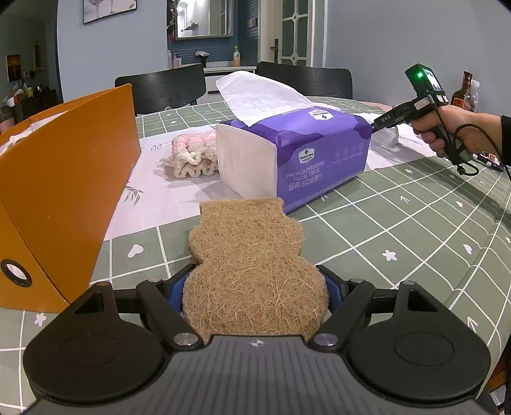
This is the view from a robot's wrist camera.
object width the purple tissue pack: 85 millimetres.
the bottle located at (236, 51) distance from the purple tissue pack located at (293, 156): 2268 millimetres.
larger camera distance the purple tissue pack or the bottle located at (236, 51): The bottle.
